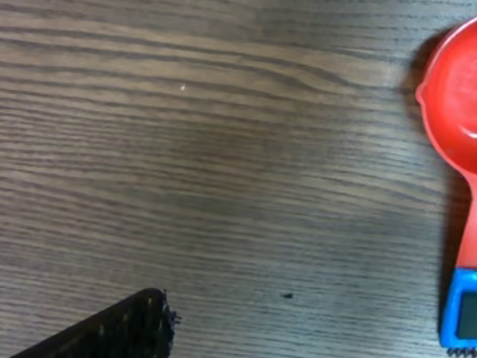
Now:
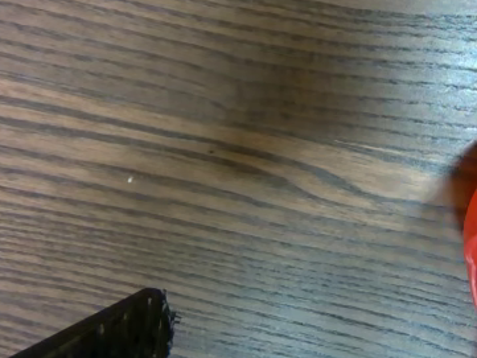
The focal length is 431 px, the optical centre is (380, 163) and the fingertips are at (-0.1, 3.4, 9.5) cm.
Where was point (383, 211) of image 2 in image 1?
[364, 96]
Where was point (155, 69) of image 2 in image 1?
[197, 5]
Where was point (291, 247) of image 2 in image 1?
[300, 129]
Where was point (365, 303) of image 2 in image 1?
[357, 168]
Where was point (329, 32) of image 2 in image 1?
out of view
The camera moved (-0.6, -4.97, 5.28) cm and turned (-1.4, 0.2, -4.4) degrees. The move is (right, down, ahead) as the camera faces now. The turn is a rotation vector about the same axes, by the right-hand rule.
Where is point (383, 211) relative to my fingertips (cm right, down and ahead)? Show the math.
Same point in image 1: (364, 96)
Lens distortion: small
With the camera's turn undone = (364, 96) rotated by (1.4, -0.2, 4.4) degrees = (368, 84)
Parallax in y = 84 − 211 = -127 px
Pixels from centre = 84 − 163 = -79 px
Depth = (focal length × move down − pixels from centre × move ahead) ÷ parallax = (431 × (-4.97) − (-79) × 5.28) ÷ (-127) = (-2142.07 − (-417.12)) ÷ (-127) = -1724.95 ÷ (-127) = 13.6 cm
Right of the camera = (x − centre x) × depth ÷ focal length = (383 − 380) × 13.6 ÷ 431 = 0.1 cm
Down from the camera = (y − centre y) × depth ÷ focal length = (211 − 163) × 13.6 ÷ 431 = 1.5 cm
From the fingertips = (right, down, depth) − fingertips = (0.1, 1.5, 13.6) − (-0.1, 3.4, 9.5) = (0.2, -1.9, 4.1) cm
Between the fingers? no
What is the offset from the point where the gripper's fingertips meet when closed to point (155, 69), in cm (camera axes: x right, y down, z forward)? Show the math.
Same point in image 1: (197, 5)
Lens distortion: small
With the camera's turn undone = (197, 5) rotated by (1.4, -0.2, 4.4) degrees = (207, -21)
Parallax in y = -21 − 69 = -90 px
Pixels from centre = -21 − 163 = -184 px
Depth = (focal length × move down − pixels from centre × move ahead) ÷ parallax = (431 × (-4.97) − (-184) × 5.28) ÷ (-90) = (-2142.07 − (-971.52)) ÷ (-90) = -1170.55 ÷ (-90) = 13.0 cm
Right of the camera = (x − centre x) × depth ÷ focal length = (155 − 380) × 13.0 ÷ 431 = -6.8 cm
Down from the camera = (y − centre y) × depth ÷ focal length = (69 − 163) × 13.0 ÷ 431 = -2.8 cm
From the fingertips = (right, down, depth) − fingertips = (-6.8, -2.8, 13.0) − (-0.1, 3.4, 9.5) = (-6.7, -6.2, 3.5) cm
Between the fingers? no
